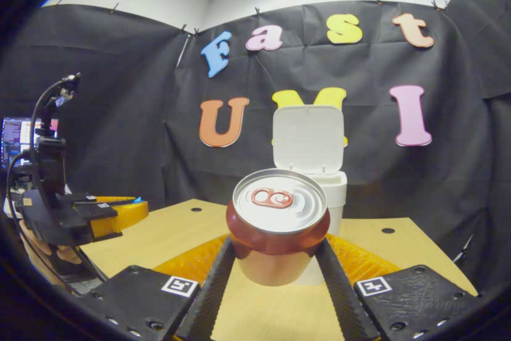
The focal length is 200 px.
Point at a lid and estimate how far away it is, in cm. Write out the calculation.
Location: (308, 123)
Endpoints: (273, 139), (343, 139)
Apparent size = 343 − 273 = 70 px
Real size ≈ 18.9 cm
Distance from the camera = focal length × real size ÷ apparent size = 200 × 18.9 ÷ 70 = 54.0 cm
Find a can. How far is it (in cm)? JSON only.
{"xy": [277, 208], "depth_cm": 10.2}
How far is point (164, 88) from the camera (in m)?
1.070
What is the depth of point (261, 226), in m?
0.092
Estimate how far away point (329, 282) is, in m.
0.082
